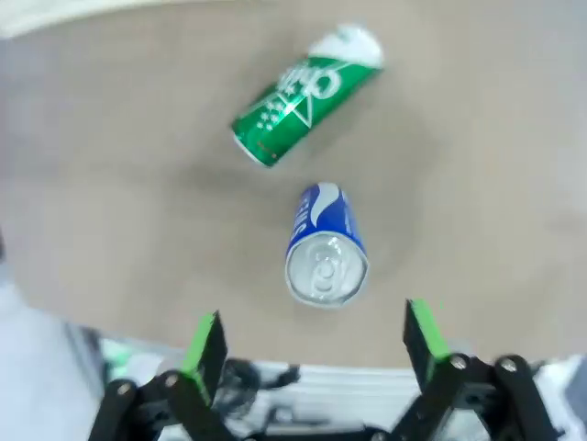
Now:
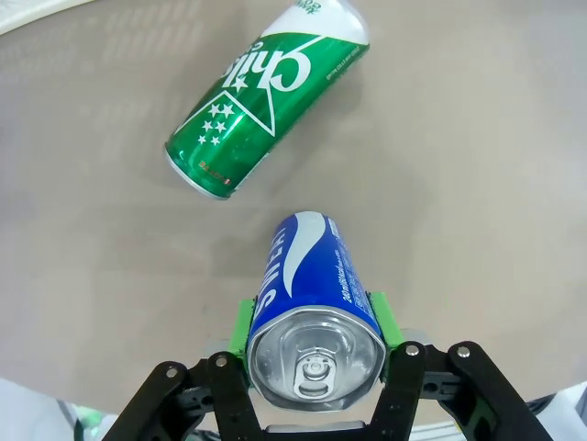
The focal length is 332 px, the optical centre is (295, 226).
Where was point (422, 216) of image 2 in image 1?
[414, 195]
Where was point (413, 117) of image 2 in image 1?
[414, 120]
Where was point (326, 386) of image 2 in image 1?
[331, 285]
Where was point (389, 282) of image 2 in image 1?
[385, 243]
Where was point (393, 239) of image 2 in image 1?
[391, 210]
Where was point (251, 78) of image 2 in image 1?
[298, 88]
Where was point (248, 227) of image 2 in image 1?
[284, 189]
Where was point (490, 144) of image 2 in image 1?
[474, 146]
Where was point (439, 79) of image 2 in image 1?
[438, 93]
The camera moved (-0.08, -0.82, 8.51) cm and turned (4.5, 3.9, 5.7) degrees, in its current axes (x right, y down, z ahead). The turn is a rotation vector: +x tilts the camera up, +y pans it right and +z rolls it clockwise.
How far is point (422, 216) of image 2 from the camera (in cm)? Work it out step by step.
In image 1: (414, 195)
Lens distortion: too large to triangulate
Depth by eye ≈ 23.5 cm
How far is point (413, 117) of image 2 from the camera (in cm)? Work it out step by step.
In image 1: (414, 120)
Lens distortion: too large to triangulate
Depth by eye ≈ 21.6 cm
